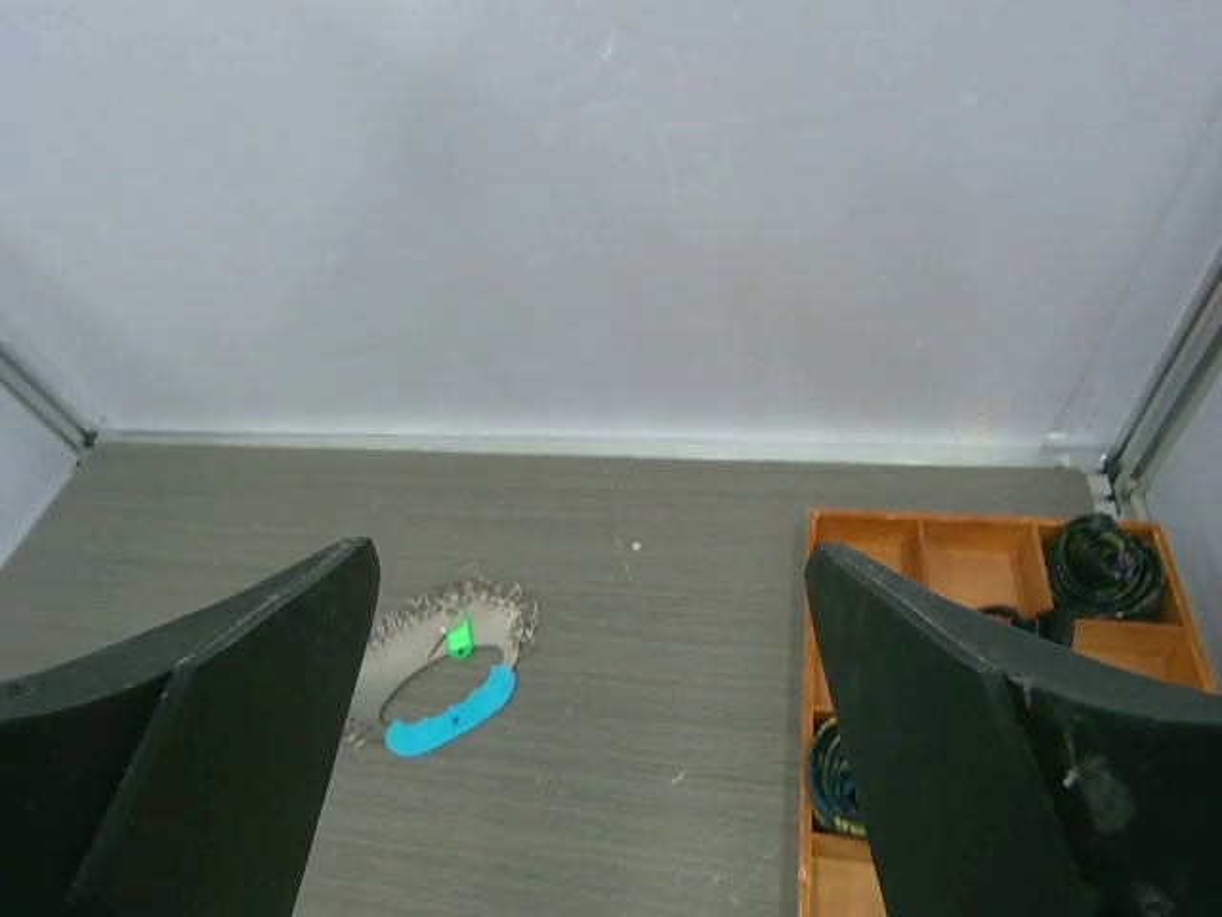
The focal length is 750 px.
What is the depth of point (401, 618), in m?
0.69
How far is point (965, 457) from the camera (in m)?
0.70
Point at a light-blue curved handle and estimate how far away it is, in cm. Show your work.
Pixel: (409, 740)
Opposite edges: (388, 750), (515, 679)
Apparent span = sqrt((515 - 388)^2 + (750 - 679)^2) = 145 px
Actual span ≈ 11.6 cm
Depth = focal length * actual span / apparent span = 750 * 11.6 / 145 = 60.0 cm
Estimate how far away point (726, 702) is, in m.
0.59
